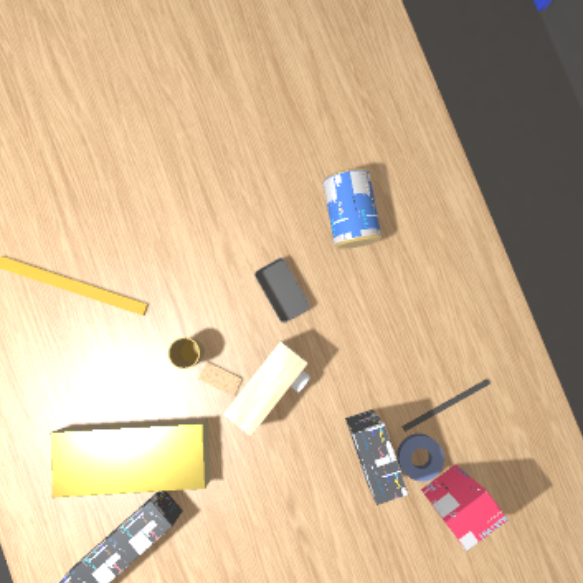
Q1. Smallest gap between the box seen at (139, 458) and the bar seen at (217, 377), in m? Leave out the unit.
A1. 0.050

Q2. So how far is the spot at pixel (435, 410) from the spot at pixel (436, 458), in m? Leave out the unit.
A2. 0.073

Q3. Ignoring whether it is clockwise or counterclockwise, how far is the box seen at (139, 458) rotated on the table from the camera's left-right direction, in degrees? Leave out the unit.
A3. 3

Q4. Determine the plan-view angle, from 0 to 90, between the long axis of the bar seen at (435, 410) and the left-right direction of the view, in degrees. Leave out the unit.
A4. 29

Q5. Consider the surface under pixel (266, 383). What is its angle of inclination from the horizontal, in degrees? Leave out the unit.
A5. 0

